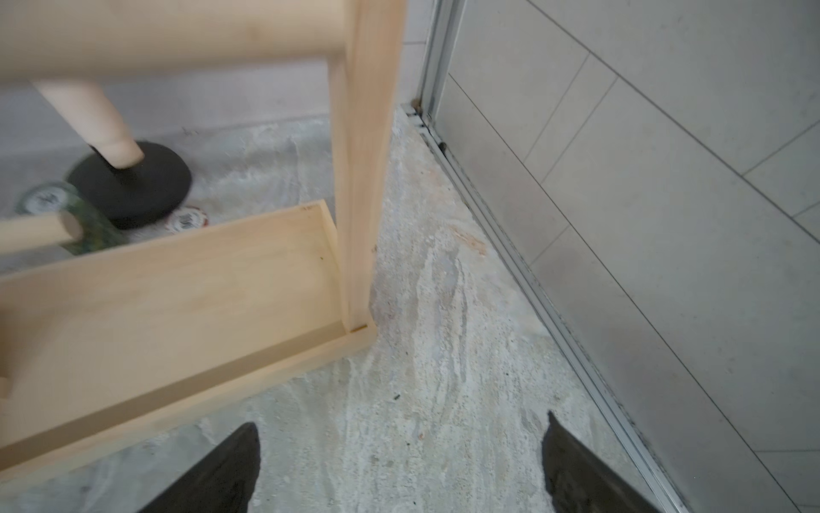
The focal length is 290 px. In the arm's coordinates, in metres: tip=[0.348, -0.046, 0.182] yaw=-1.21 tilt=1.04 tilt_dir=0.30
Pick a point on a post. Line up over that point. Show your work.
Post: at (363, 72)
Going straight down, the gripper lands at: (375, 456)
Error right in the image ≈ -0.018 m
Error up in the image ≈ 0.083 m
Image right, in the arm's axes = (cos(yaw), sin(yaw)) = (cos(-1.21), sin(-1.21)) = (0.353, -0.936)
Image up, in the arm's axes = (-sin(yaw), cos(yaw)) = (0.936, 0.353)
Move = error right × image right + error up × image up = -0.018 × (0.353, -0.936) + 0.083 × (0.936, 0.353) = (0.071, 0.046) m
Target = tip + move = (0.348, -0.046) + (0.071, 0.046) = (0.419, 0.000) m
Length of the move = √(0.071² + 0.046²) = 0.085 m
Lined up already (within 0.02 m)? 0.085 ≥ 0.02, so no
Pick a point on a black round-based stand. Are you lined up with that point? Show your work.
Black round-based stand: at (135, 195)
Going straight down, the gripper lands at: (375, 456)
Error right in the image ≈ -0.269 m
Error up in the image ≈ 0.219 m
Image right, in the arm's axes = (cos(yaw), sin(yaw)) = (cos(-1.21), sin(-1.21)) = (0.353, -0.936)
Image up, in the arm's axes = (-sin(yaw), cos(yaw)) = (0.936, 0.353)
Move = error right × image right + error up × image up = -0.269 × (0.353, -0.936) + 0.219 × (0.936, 0.353) = (0.110, 0.329) m
Target = tip + move = (0.348, -0.046) + (0.110, 0.329) = (0.458, 0.283) m
Length of the move = √(0.110² + 0.329²) = 0.347 m
Lined up (within 0.02 m)? 0.347 ≥ 0.02, so no
